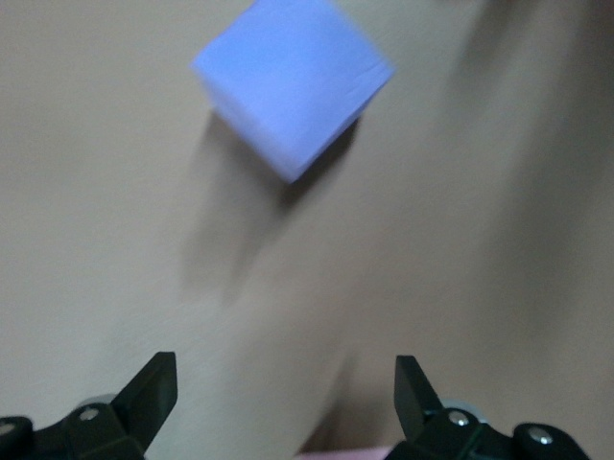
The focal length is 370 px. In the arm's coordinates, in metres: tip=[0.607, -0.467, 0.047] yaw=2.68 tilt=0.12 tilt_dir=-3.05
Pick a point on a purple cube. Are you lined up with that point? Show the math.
Purple cube: at (293, 84)
Going straight down, the gripper lands at: (282, 338)
Offset right in the image ≈ 0.005 m
Offset up in the image ≈ 0.124 m
Image right, in the arm's axes = (cos(yaw), sin(yaw)) = (cos(2.68), sin(2.68)) = (-0.895, 0.445)
Image up, in the arm's axes = (-sin(yaw), cos(yaw)) = (-0.445, -0.895)
Move = offset right × image right + offset up × image up = 0.005 × (-0.895, 0.445) + 0.124 × (-0.445, -0.895) = (-0.060, -0.109) m
Goal = tip + move = (0.607, -0.467) + (-0.060, -0.109) = (0.547, -0.576) m
Length of the move = √((-0.060)² + (-0.109)²) = 0.124 m
Lined up (within 0.02 m)? 0.124 ≥ 0.02, so no
